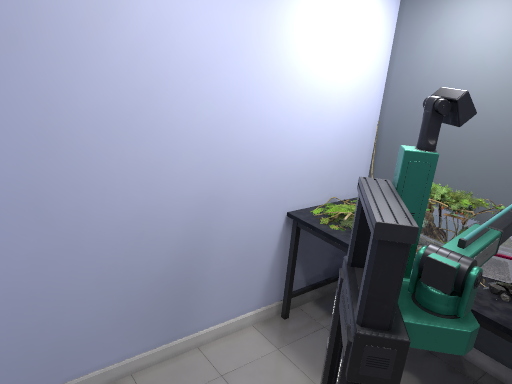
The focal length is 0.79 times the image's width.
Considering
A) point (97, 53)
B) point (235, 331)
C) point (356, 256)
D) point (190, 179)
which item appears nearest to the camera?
point (356, 256)

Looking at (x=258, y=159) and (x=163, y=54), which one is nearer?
(x=163, y=54)

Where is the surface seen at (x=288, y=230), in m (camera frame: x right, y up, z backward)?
(0.207, -0.245, -2.578)

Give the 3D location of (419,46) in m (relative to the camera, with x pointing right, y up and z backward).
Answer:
(1.003, 0.893, -2.485)

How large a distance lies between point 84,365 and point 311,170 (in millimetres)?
1636

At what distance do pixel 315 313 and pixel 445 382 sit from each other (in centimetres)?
87.1

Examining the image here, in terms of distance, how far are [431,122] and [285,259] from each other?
1.563 meters

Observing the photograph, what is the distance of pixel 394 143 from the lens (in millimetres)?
2712

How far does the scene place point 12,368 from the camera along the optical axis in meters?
1.765

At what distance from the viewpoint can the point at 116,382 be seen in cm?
209.6

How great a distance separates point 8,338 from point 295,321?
1.664m

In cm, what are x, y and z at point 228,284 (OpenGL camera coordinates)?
(-16.3, -54.9, -240.4)

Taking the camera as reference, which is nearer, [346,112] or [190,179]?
[190,179]

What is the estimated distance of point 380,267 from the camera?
1077mm

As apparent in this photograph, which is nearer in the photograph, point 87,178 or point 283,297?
point 87,178

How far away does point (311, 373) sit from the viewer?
2.274 metres

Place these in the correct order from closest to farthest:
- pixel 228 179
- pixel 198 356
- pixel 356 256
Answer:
pixel 356 256, pixel 228 179, pixel 198 356

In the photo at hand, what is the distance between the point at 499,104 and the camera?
7.127 ft

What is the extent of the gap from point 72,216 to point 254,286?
123.2 cm

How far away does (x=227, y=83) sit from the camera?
197.5 centimetres

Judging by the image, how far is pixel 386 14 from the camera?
8.227 feet

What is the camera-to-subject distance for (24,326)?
1740 millimetres

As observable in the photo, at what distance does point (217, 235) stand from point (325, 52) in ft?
3.933
